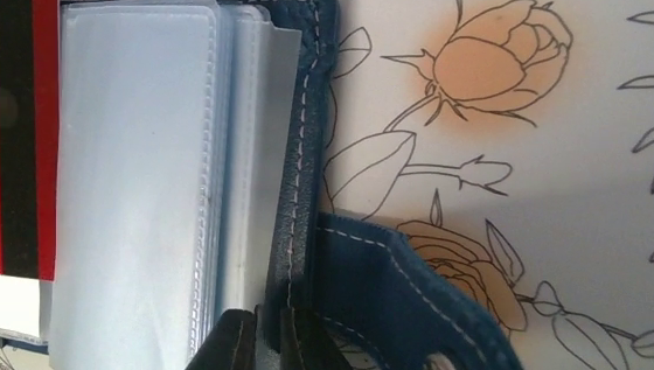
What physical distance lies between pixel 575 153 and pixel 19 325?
141 millimetres

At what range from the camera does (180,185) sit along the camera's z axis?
0.315ft

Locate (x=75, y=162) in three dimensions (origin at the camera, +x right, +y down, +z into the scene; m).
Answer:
(-0.060, -0.005, 0.113)

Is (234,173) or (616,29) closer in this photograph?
(616,29)

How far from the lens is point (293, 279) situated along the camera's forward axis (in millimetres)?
94

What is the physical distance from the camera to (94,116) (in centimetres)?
10.6

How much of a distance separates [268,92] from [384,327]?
0.045m

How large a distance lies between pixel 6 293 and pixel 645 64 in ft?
0.495

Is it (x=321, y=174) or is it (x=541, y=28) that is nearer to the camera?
(x=541, y=28)

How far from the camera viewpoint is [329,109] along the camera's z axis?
9.2 cm

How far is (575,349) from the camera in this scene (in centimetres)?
7.7

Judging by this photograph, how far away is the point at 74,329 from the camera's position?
11.9 centimetres

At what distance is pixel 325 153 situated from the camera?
0.308 feet

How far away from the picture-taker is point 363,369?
0.309 feet

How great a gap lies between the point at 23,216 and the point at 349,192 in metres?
0.089

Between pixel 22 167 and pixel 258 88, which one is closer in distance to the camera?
pixel 258 88

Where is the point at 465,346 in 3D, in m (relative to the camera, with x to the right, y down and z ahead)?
(0.019, 0.023, 0.075)

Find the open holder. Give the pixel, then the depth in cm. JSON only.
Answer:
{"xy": [314, 48], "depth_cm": 8.9}
